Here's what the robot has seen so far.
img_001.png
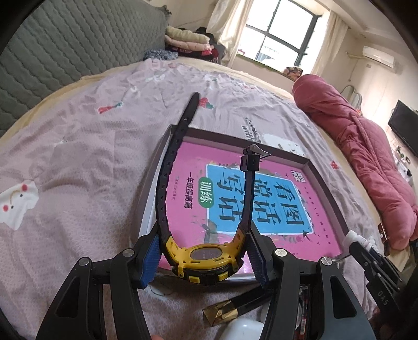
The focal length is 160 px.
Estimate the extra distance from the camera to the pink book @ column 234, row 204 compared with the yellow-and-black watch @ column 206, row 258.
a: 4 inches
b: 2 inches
a
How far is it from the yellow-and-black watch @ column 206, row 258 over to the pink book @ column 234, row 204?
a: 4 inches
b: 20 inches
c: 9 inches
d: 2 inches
a
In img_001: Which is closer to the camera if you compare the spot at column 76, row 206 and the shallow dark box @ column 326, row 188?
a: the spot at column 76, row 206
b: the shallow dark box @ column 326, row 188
a
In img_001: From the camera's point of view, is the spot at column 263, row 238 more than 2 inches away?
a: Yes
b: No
a
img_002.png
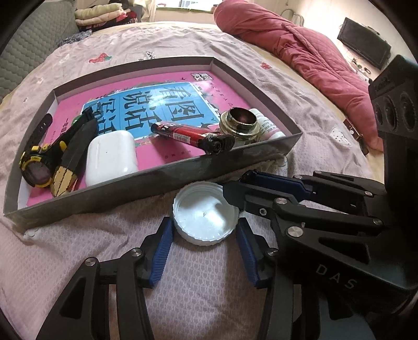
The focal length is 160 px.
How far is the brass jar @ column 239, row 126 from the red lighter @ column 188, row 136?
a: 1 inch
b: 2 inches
b
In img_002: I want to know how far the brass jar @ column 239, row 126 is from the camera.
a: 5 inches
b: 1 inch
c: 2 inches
a
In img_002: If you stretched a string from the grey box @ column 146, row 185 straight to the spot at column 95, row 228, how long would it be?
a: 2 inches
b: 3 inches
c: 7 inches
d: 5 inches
a
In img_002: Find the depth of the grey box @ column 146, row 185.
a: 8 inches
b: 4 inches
b
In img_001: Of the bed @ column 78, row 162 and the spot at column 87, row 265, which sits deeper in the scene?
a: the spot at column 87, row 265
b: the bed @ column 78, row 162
b
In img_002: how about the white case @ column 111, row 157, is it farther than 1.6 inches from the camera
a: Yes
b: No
a
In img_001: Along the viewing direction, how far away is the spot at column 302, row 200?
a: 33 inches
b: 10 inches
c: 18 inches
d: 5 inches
b
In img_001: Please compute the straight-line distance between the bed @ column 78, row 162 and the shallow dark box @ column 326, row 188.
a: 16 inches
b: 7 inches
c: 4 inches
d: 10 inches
a
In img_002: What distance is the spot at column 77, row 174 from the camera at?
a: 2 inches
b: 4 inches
b
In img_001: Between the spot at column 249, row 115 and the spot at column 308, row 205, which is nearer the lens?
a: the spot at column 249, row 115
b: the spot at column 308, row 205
b
